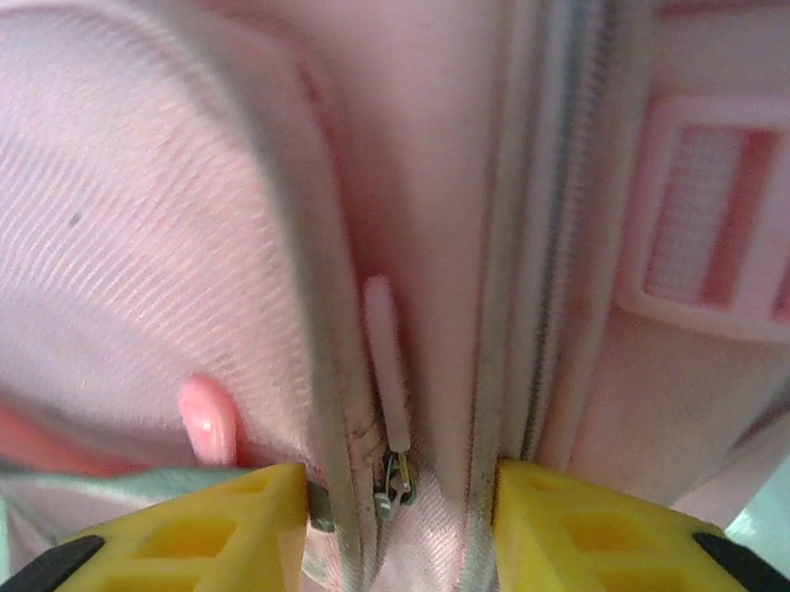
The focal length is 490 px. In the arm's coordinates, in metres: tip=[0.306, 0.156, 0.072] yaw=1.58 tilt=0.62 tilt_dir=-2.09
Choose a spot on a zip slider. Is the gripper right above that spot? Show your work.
Zip slider: pixel (395, 479)
Spot straight below the gripper: (398, 484)
Gap right in the image: about -0.001 m
Gap up in the image: about -0.001 m
Image right, in the arm's axes = (cos(yaw), sin(yaw)) = (cos(1.58), sin(1.58)) = (-0.009, 1.000)
Image up, in the arm's axes = (-sin(yaw), cos(yaw)) = (-1.000, -0.009)
Move = gap right * image right + gap up * image up = -0.001 * (-0.009, 1.000) + (-0.001) * (-1.000, -0.009) = (0.001, -0.001) m
Target = tip + move = (0.306, 0.156) + (0.001, -0.001) = (0.307, 0.155) m
Length of the move = sqrt(0.001^2 + (-0.001)^2) = 0.001 m
Lined up (within 0.02 m)? 0.001 < 0.02, so yes
